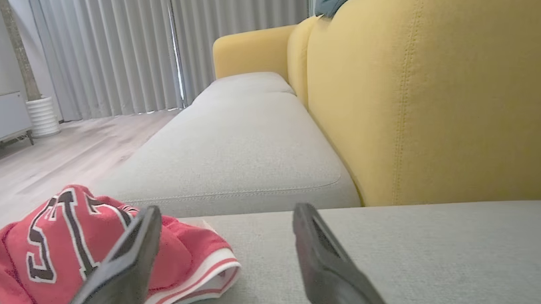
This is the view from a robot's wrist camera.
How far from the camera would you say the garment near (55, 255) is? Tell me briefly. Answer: From the viewpoint of this photo, the garment near (55, 255) is 179 mm away.
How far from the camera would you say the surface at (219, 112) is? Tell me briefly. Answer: From the viewpoint of this photo, the surface at (219, 112) is 1188 mm away.
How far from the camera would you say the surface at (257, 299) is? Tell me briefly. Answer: From the viewpoint of this photo, the surface at (257, 299) is 264 mm away.
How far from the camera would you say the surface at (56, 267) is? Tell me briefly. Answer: From the viewpoint of this photo, the surface at (56, 267) is 178 mm away.
